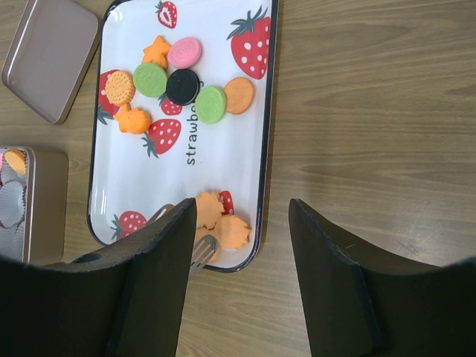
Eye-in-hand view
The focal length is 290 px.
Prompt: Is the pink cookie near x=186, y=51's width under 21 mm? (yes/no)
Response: No

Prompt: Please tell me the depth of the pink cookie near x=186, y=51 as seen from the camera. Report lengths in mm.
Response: I'd estimate 360 mm.

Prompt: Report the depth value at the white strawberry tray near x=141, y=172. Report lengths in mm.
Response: Close to 397 mm.

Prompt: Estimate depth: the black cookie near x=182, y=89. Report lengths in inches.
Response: About 14.3 in from the camera.

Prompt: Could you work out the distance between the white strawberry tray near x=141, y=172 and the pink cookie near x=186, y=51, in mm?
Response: Roughly 168 mm.

